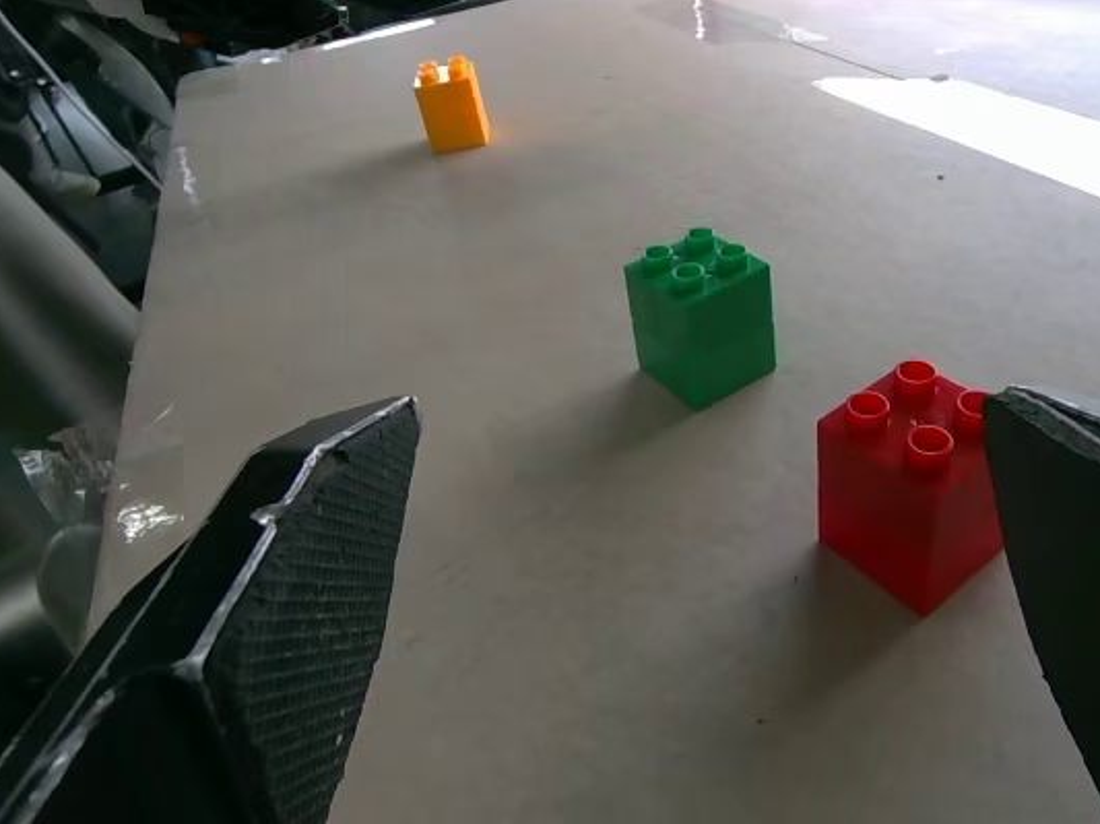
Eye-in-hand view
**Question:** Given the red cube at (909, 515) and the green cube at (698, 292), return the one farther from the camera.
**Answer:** the green cube

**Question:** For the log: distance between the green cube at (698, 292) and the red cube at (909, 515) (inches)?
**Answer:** ~3.3 in

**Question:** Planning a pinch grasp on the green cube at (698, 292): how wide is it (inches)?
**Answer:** ~1.5 in

